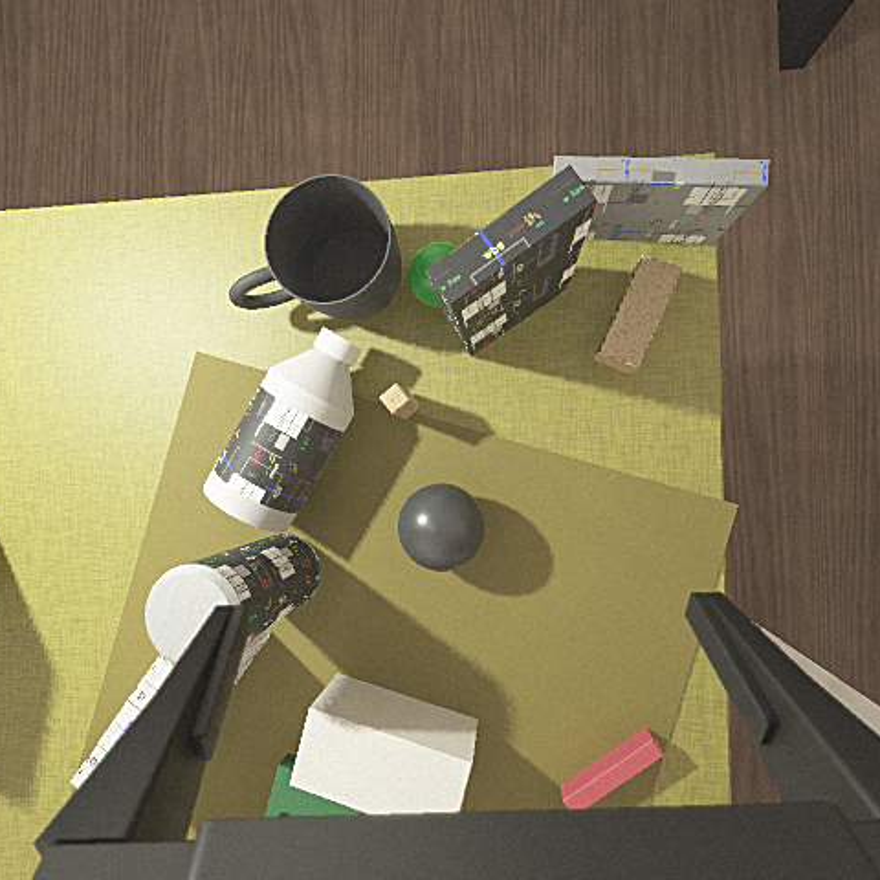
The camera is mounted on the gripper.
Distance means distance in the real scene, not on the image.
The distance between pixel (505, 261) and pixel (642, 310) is 14.2 centimetres.
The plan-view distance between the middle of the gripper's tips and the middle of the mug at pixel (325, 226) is 19.2 centimetres.
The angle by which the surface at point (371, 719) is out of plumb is 1 degree.
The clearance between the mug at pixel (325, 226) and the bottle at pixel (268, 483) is 0.8 centimetres.
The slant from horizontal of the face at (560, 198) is 0 degrees.
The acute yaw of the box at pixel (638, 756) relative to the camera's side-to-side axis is 38 degrees.
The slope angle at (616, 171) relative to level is 2 degrees.
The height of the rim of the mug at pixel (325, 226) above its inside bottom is 7.0 centimetres.
